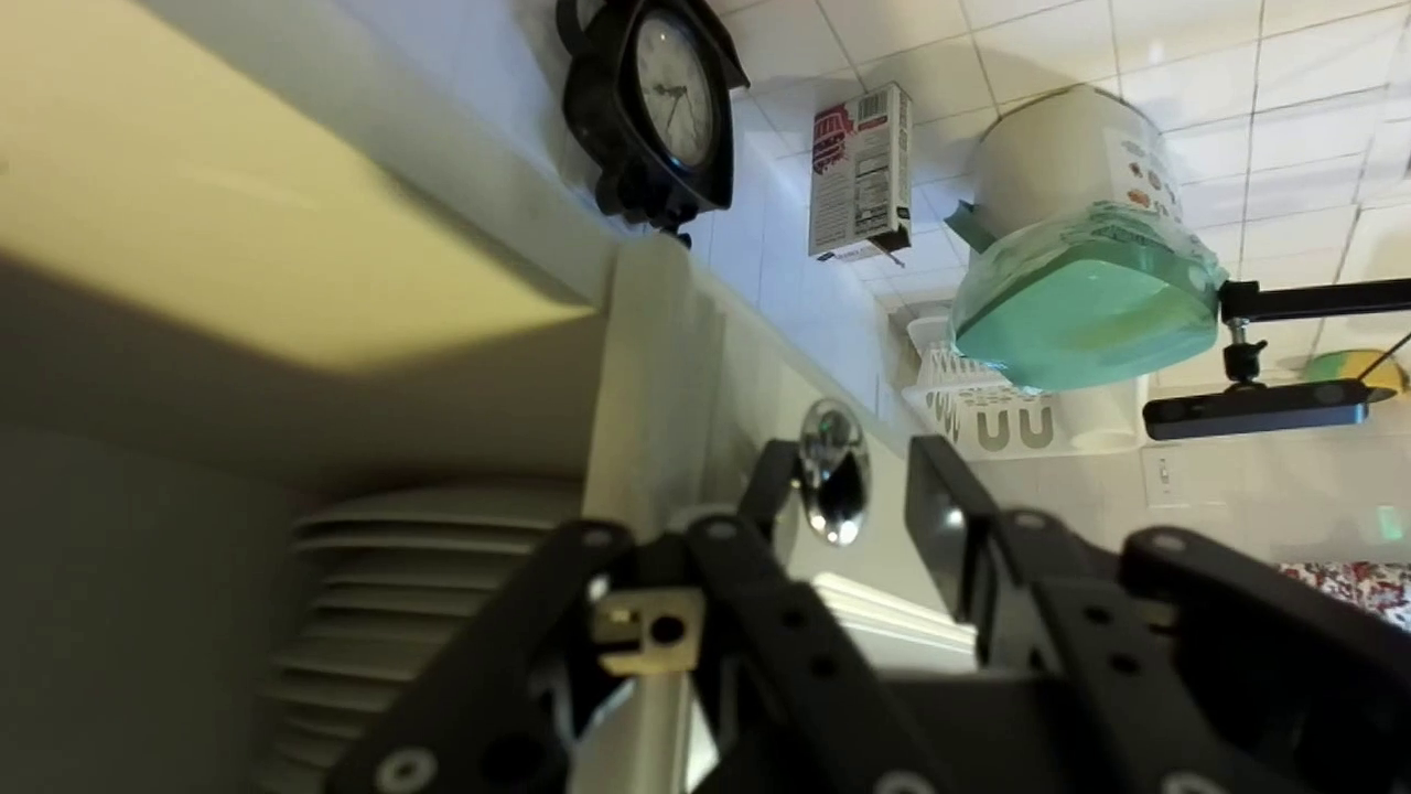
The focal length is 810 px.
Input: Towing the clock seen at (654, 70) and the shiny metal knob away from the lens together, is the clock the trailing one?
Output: no
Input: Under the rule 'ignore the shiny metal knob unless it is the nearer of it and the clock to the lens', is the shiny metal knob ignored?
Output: no
